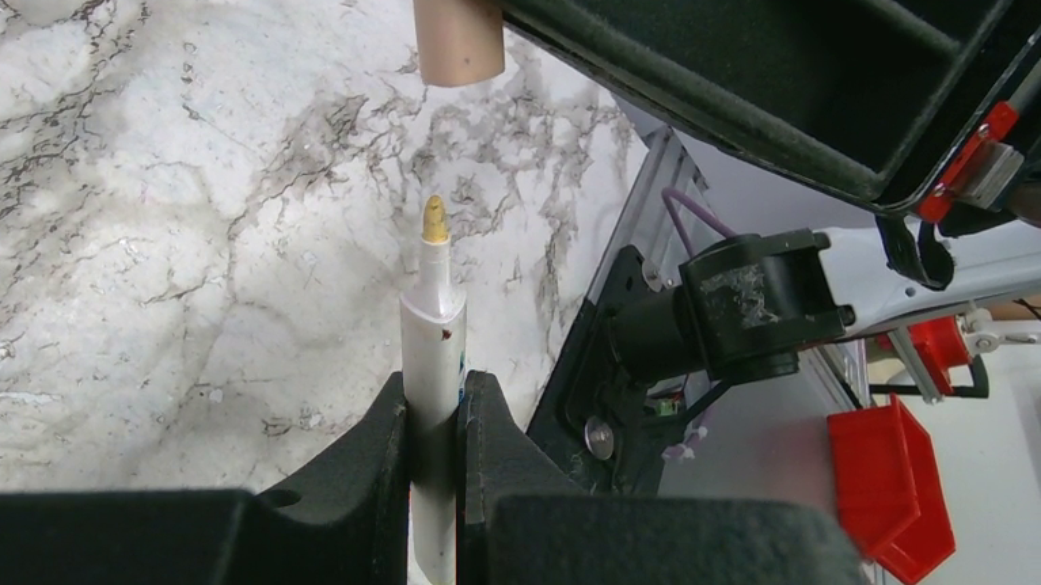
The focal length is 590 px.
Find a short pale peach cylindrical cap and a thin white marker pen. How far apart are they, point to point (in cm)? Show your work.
Short pale peach cylindrical cap: at (458, 34), depth ≈ 7.8 cm
Thin white marker pen: at (433, 326), depth ≈ 11.1 cm
Offset across the image ≈ 4.0 cm
Depth offset = 11.1 - 7.8 = 3.3 cm
Total distance = √(offset across the image² + depth offset²) = √(4.0² + 3.3²) = 5.2 cm
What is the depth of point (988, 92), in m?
0.088
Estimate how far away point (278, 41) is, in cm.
31.7
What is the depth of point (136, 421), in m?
0.218
